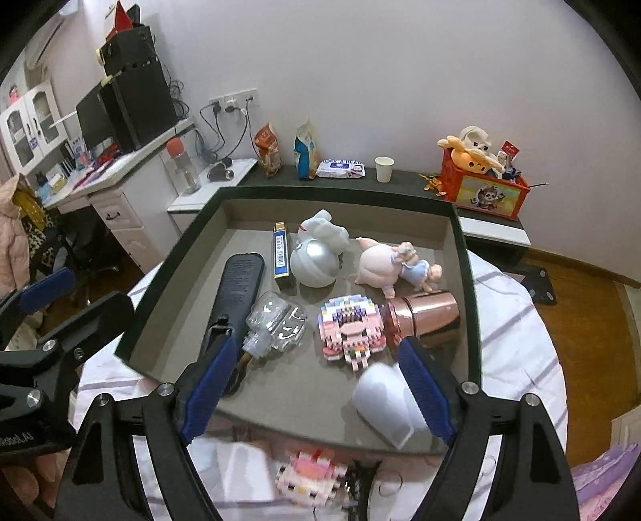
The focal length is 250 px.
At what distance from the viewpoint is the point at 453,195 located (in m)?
0.756

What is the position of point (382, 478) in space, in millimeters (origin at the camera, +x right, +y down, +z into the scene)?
(50, 153, 134)

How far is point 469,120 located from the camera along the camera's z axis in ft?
2.276

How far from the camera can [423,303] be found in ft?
0.573

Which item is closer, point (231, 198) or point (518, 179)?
point (231, 198)

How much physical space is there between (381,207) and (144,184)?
0.958 metres

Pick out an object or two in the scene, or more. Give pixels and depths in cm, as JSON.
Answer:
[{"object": "blue box", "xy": [281, 252], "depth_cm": 25.0}, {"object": "black remote", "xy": [238, 289], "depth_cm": 23.6}, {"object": "silver-white toy", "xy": [316, 256], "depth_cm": 21.5}, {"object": "pink brick model", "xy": [350, 328], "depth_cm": 18.6}, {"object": "copper cup", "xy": [424, 318], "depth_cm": 16.6}, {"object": "dark tray", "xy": [460, 240], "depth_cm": 20.0}]

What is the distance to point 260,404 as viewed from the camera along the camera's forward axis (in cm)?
17.9

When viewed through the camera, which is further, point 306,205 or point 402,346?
point 306,205

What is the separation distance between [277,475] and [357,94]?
1060 millimetres

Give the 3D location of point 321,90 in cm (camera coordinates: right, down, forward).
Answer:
(2.3, -71.9, 77.1)

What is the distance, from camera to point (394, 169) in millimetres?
970

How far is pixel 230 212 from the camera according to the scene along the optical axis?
0.306 meters

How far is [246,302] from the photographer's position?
228 millimetres

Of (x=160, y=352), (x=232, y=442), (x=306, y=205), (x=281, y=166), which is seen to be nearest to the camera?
(x=232, y=442)

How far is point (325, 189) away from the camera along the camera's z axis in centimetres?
26.1

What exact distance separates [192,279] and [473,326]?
0.278 m

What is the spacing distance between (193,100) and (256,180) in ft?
1.823
